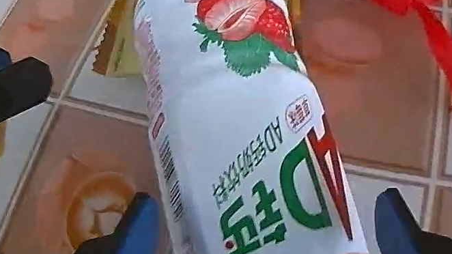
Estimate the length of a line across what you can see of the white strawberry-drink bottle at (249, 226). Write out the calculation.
Real span ~ 5.6 cm
Edge pixels: (172, 248), (352, 197)
Span in pixels = sqrt((352 - 172)**2 + (248 - 197)**2) = 187 px
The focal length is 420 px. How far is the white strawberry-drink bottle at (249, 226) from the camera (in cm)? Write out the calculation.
Distance from the camera = focal length * real span / span in pixels = 420 * 5.6 / 187 = 12.6 cm
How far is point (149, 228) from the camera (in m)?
0.107
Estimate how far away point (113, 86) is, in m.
0.217
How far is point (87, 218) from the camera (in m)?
0.181
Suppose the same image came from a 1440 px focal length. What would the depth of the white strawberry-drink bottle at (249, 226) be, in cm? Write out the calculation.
Distance from the camera = focal length * real span / span in pixels = 1440 * 5.6 / 187 = 43.1 cm
